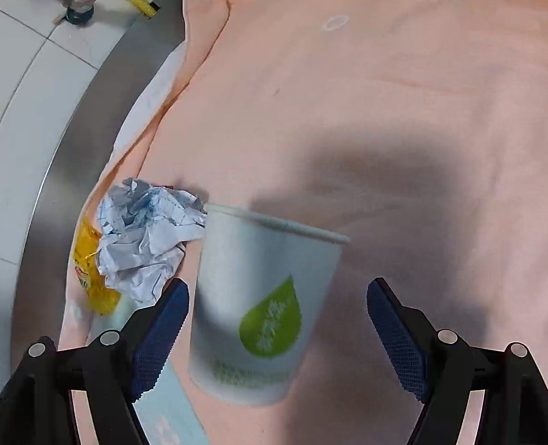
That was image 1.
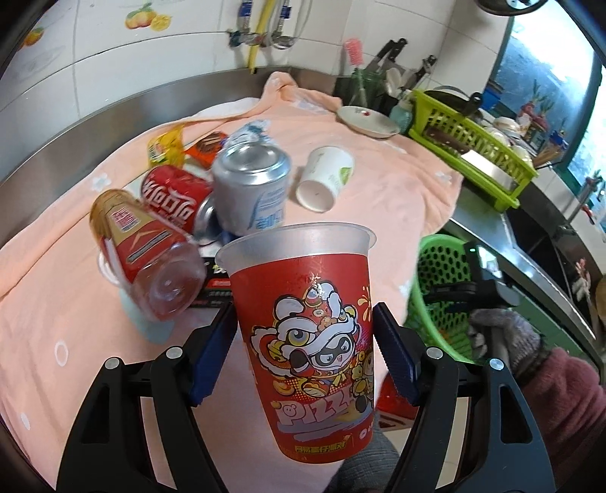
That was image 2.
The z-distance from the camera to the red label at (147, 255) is 12.5 cm.
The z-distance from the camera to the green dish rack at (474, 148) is 44.9 cm.
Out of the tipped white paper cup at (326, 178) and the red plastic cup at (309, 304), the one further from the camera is the tipped white paper cup.
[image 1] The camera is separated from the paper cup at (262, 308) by 9.8 cm.
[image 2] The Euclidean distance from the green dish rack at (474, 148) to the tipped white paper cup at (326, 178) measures 47.5 cm.
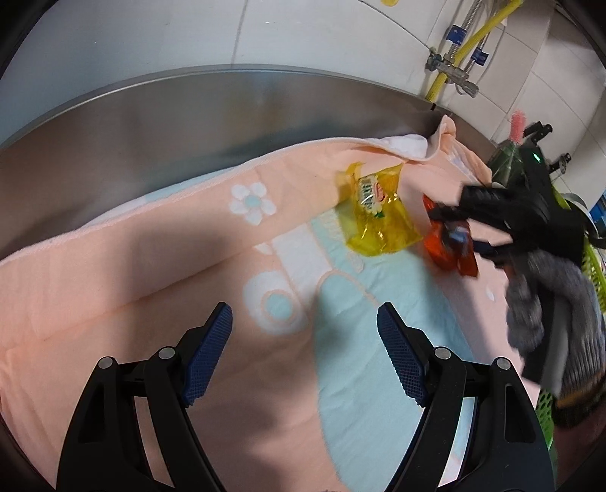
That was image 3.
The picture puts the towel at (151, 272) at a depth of 13.4 cm.
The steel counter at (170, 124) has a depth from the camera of 13.7 cm.
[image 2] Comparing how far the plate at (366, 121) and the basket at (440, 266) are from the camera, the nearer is the basket.
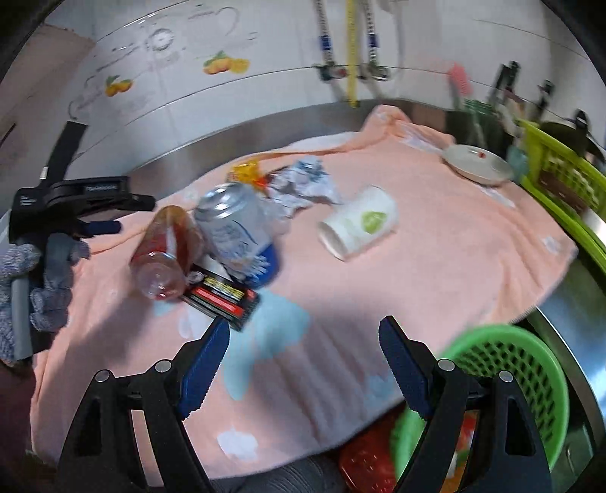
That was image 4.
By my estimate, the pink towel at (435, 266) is 25.0 cm from the camera.
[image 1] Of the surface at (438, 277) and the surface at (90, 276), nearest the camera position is the surface at (438, 277).
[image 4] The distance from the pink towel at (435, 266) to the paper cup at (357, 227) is 10.9 cm.
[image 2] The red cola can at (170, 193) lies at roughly 20.5 cm from the camera.
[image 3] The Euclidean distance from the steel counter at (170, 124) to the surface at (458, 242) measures 28.2 cm.
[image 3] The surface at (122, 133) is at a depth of 11.2 cm.
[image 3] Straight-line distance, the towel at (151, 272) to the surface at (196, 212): 5.9 cm.
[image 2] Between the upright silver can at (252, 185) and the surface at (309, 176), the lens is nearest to the upright silver can at (252, 185).
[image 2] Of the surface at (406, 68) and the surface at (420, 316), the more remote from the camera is the surface at (406, 68).
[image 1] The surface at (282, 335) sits 10.1 cm from the camera.
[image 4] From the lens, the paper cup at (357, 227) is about 24.5 cm away.
